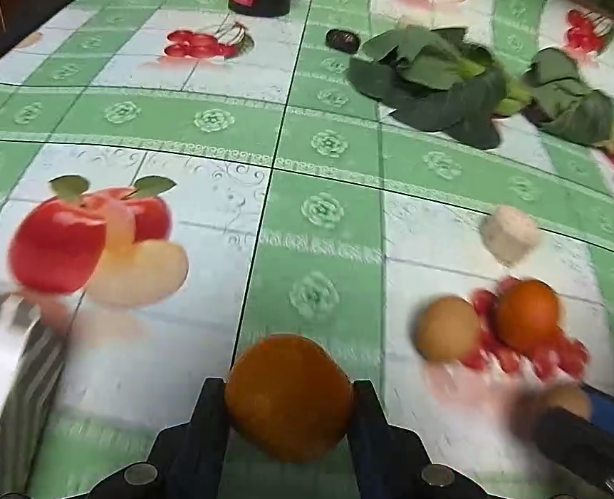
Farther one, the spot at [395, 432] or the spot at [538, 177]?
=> The spot at [538, 177].
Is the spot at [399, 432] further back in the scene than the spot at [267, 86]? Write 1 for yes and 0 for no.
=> 0
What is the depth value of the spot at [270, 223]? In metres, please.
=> 0.205 m.
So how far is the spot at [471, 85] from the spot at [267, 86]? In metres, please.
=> 0.139 m.
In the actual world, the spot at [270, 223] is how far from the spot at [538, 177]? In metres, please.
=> 0.192 m.
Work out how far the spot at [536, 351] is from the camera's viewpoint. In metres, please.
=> 0.184 m.
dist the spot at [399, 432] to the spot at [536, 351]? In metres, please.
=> 0.127 m.
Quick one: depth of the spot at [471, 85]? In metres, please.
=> 0.274 m.
